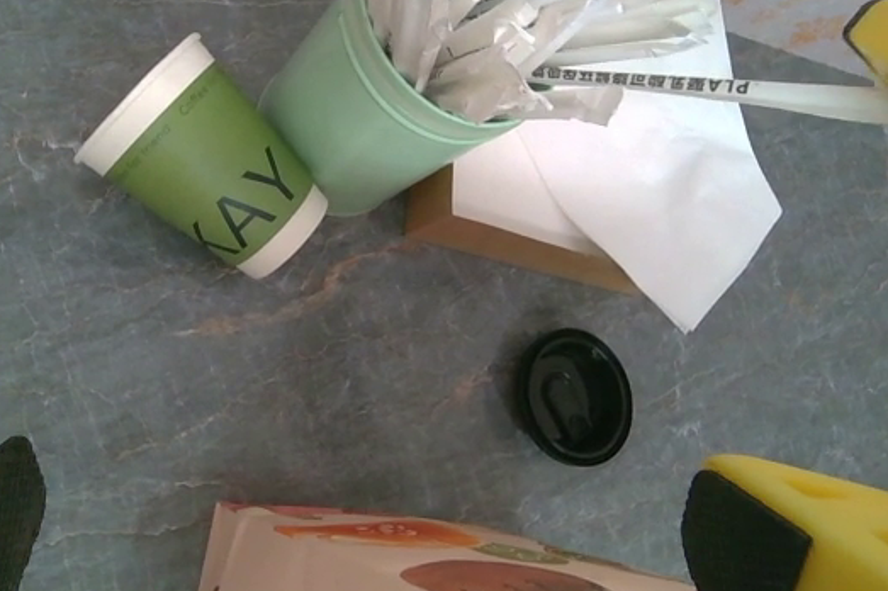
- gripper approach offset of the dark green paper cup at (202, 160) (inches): 9
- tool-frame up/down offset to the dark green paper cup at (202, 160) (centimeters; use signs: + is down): 3
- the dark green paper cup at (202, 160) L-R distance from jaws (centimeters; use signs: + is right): -7
